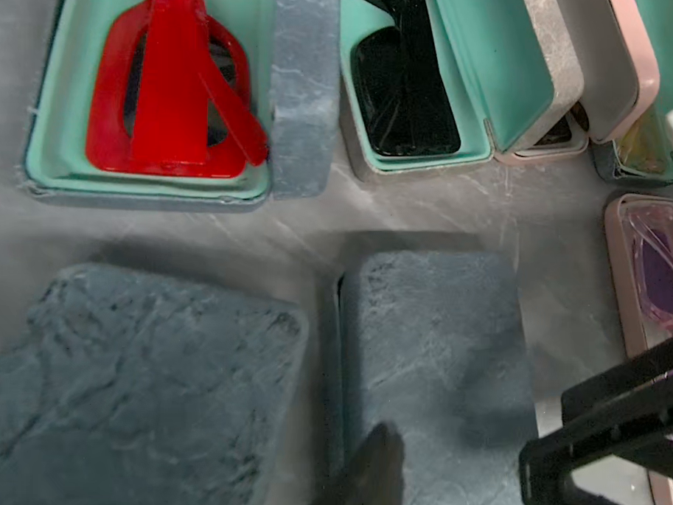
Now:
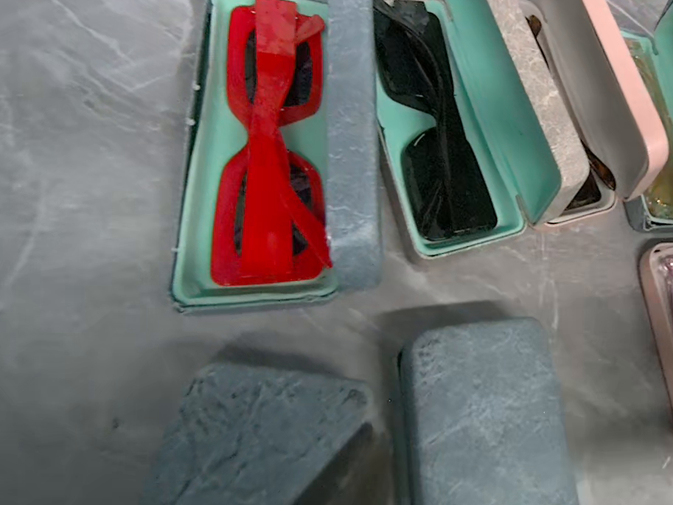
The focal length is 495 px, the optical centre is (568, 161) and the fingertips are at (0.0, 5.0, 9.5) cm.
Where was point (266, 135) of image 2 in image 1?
out of view
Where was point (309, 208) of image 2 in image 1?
[233, 87]
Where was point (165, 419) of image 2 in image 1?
[2, 334]
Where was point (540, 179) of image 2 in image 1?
[517, 100]
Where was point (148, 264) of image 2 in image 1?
out of view
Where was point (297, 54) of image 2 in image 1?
out of view
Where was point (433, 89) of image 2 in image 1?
out of view
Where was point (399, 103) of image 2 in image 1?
out of view
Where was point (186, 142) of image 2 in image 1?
out of view
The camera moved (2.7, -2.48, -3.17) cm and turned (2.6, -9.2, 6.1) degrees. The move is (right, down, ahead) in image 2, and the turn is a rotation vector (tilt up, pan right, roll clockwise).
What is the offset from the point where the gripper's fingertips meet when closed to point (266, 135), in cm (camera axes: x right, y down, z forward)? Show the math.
Match in image 1: out of view, so can't triangulate
Estimated depth ≈ 22.6 cm
Right of the camera = (x - centre x) * depth / focal length = (266 - 568) * 22.6 / 495 = -13.8 cm
Down from the camera = (y - centre y) * depth / focal length = (135 - 161) * 22.6 / 495 = -1.2 cm
From the fingertips = (right, down, depth) - fingertips = (-13.8, -1.2, 22.6) - (0.0, 5.0, 9.5) = (-13.8, -6.2, 13.1) cm
Between the fingers? no
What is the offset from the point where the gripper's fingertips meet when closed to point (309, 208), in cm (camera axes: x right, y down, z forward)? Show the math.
Match in image 1: (233, 87)
Lens distortion: small, but non-square pixels can throw off triangulation
Estimated depth ≈ 23.4 cm
Right of the camera = (x - centre x) * depth / focal length = (309 - 568) * 23.4 / 495 = -12.2 cm
Down from the camera = (y - centre y) * depth / focal length = (208 - 161) * 23.4 / 495 = 2.2 cm
From the fingertips = (right, down, depth) - fingertips = (-12.2, 2.2, 23.4) - (0.0, 5.0, 9.5) = (-12.2, -2.8, 13.9) cm
Between the fingers? no
